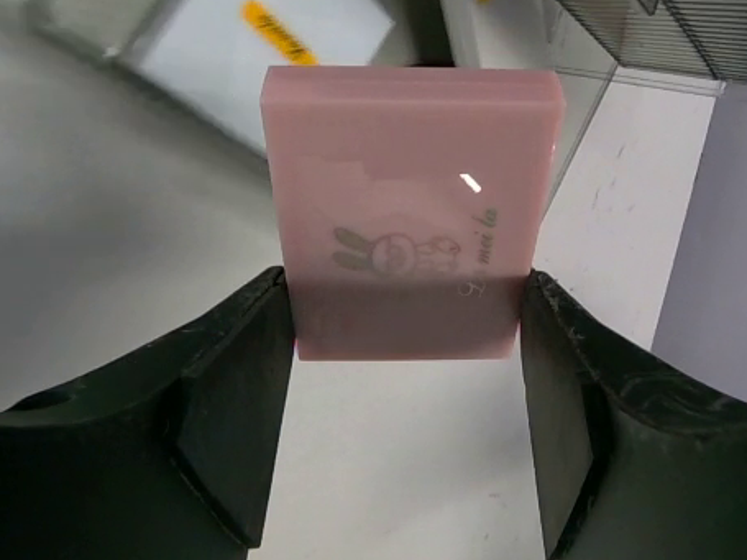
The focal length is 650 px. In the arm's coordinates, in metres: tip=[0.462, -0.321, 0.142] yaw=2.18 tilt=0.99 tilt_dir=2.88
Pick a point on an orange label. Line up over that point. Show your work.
Orange label: pixel (258, 17)
Spot straight below the gripper: (407, 283)
Error right in the picture: about 0.033 m, after correcting for the viewing angle (in raw pixels, the point is left of the landing spot)
Error up in the picture: about 0.058 m
Picture right, in the arm's axes = (cos(yaw), sin(yaw)) = (cos(2.18), sin(2.18)) = (-0.572, 0.820)
Picture up, in the arm's axes = (-sin(yaw), cos(yaw)) = (-0.820, -0.572)
Move = error right * picture right + error up * picture up = 0.033 * (-0.572, 0.820) + 0.058 * (-0.820, -0.572) = (-0.066, -0.006) m
New position = tip + move = (0.462, -0.321) + (-0.066, -0.006) = (0.396, -0.327) m
Length of the move = sqrt((-0.066)^2 + (-0.006)^2) = 0.066 m
Already lined up (within 0.02 m)? 0.066 >= 0.02, so no
